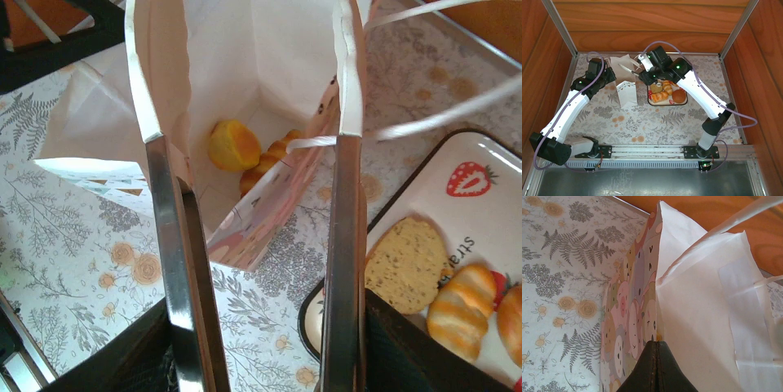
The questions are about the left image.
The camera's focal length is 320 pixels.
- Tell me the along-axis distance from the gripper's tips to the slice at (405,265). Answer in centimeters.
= 22
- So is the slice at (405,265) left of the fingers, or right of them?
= right
